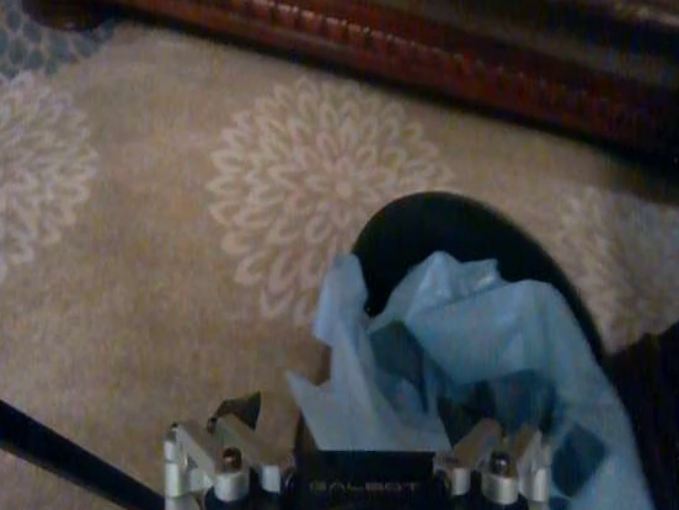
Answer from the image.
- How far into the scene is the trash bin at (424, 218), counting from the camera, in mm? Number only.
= 381
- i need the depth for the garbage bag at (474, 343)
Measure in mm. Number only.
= 356
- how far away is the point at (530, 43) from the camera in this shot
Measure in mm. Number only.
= 695
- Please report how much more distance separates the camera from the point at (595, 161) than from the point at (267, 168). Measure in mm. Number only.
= 199
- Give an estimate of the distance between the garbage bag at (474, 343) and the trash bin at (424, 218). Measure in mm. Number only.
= 96
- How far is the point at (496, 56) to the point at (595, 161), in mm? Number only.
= 350
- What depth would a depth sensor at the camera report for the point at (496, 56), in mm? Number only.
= 707
